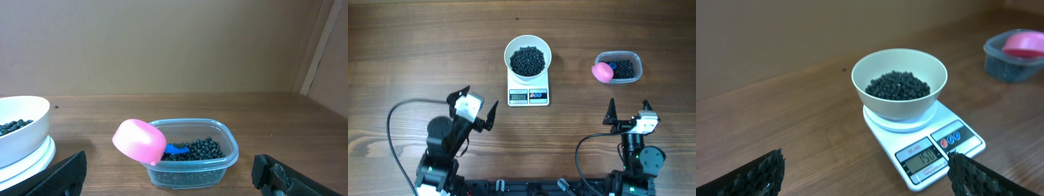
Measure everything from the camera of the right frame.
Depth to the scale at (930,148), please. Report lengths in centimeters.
About 28.8 cm

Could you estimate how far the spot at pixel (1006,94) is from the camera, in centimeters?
About 39.0 cm

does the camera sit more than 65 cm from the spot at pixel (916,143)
No

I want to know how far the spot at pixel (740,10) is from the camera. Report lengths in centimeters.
About 41.8 cm

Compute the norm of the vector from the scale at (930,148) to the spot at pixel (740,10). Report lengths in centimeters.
About 51.8 cm

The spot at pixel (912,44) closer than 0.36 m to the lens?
No

